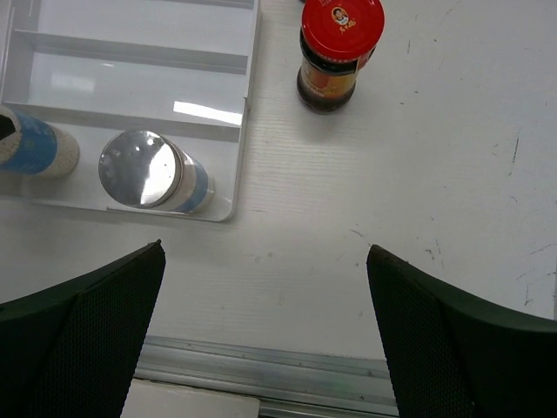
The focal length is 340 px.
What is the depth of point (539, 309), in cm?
38.2
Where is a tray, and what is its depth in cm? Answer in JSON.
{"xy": [99, 69], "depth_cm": 40.0}
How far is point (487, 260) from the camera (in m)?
0.39
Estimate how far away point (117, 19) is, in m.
0.40
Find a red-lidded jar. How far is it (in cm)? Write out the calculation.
Pixel: (341, 30)
Edge pixels: (302, 52), (369, 57)
Apparent size = √((369 − 302)² + (57 − 52)²) = 67 px
Physical size ≈ 5.6 cm
Distance from the camera = focal length × physical size / apparent size = 340 × 5.6 / 67 = 28.4 cm
